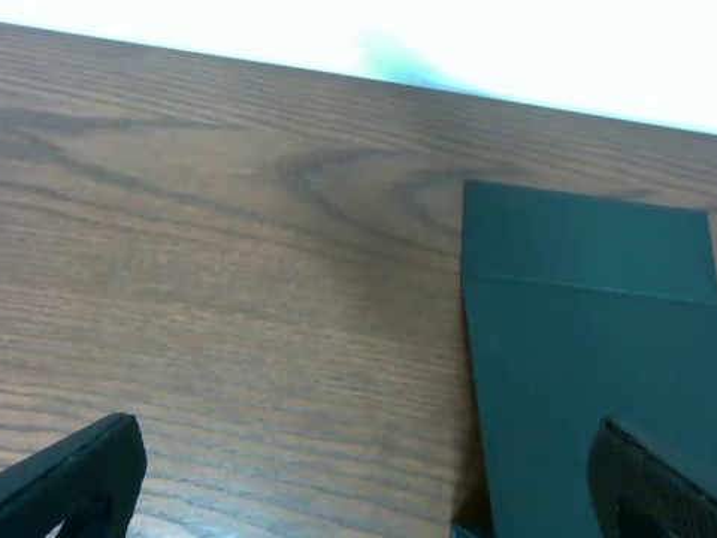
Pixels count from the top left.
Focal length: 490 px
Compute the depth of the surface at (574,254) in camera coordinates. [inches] The range from the camera to the surface at (574,254) is 14.6 in.
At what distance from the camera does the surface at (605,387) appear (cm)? The surface at (605,387) has a depth from the camera of 31.4 cm.
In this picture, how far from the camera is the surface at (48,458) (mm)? The estimated depth of the surface at (48,458) from the camera is 73 mm.
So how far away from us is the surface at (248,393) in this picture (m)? The range from the camera to the surface at (248,393) is 0.318 m.
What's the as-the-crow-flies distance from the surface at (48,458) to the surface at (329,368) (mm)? The surface at (48,458) and the surface at (329,368) sit about 259 mm from each other.
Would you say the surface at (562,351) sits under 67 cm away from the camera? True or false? true
